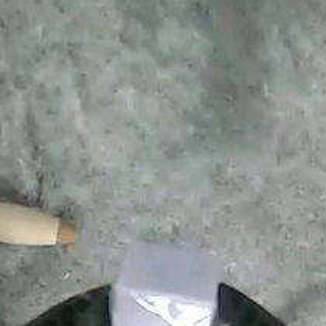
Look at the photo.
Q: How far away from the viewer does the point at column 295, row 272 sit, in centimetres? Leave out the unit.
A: 19.9
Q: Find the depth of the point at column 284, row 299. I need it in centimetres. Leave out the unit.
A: 20.2
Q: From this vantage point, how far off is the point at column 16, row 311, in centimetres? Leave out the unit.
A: 21.0
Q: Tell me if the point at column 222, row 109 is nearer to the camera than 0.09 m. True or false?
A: False
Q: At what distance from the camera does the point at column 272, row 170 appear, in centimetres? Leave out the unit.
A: 18.8
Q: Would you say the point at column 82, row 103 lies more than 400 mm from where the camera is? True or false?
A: False
